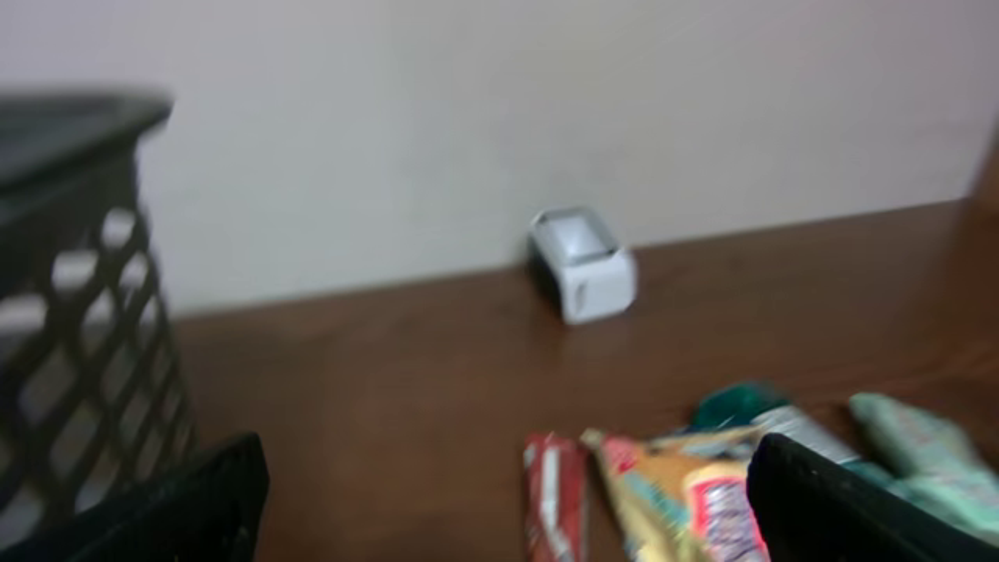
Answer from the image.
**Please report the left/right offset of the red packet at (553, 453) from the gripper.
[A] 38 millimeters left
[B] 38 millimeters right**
[B] 38 millimeters right

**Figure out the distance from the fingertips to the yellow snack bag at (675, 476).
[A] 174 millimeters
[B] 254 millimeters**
[B] 254 millimeters

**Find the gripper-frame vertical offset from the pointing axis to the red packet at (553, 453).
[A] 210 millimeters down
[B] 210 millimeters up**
[A] 210 millimeters down

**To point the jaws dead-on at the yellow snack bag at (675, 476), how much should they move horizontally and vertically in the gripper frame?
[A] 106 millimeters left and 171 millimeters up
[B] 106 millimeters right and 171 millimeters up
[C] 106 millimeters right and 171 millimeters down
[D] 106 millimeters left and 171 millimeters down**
[C] 106 millimeters right and 171 millimeters down

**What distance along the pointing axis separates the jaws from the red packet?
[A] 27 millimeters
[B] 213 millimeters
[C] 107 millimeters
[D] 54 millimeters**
[B] 213 millimeters

